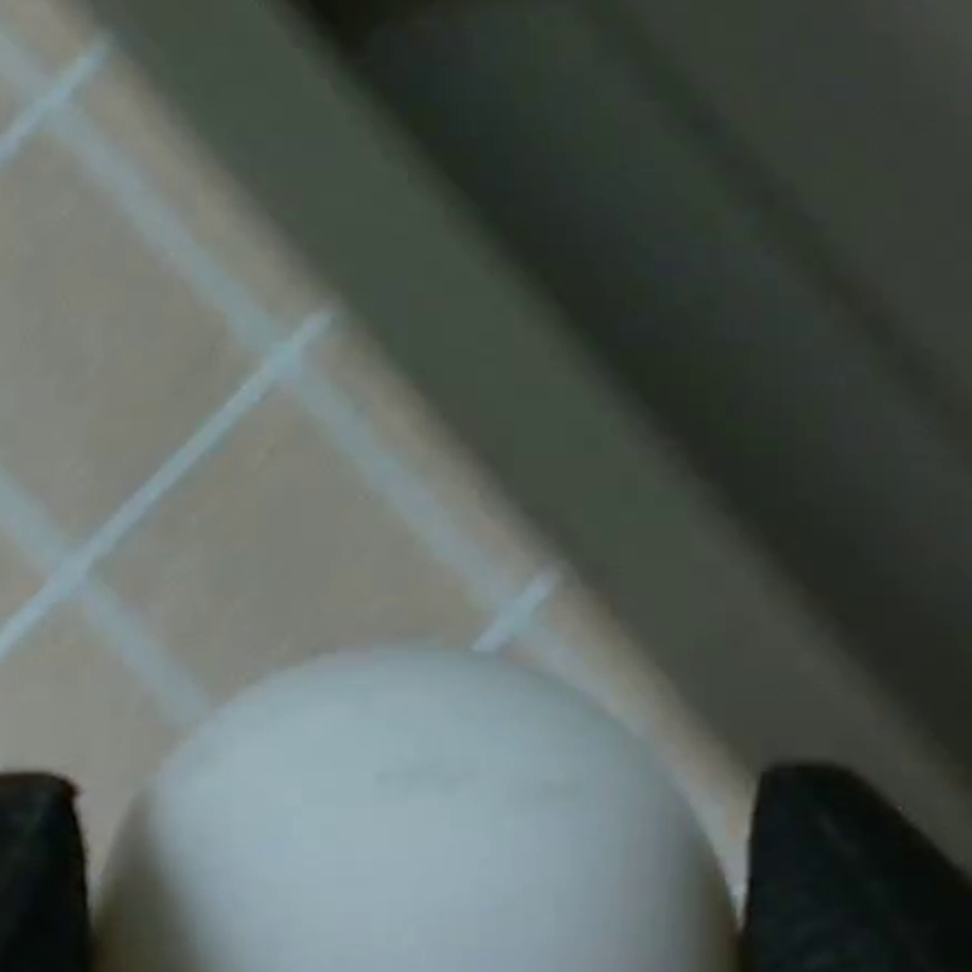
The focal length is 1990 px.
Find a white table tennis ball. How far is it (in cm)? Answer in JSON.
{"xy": [415, 909], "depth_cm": 10.0}
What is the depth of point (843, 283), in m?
0.28
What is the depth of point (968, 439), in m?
0.28
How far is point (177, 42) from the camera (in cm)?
17.4
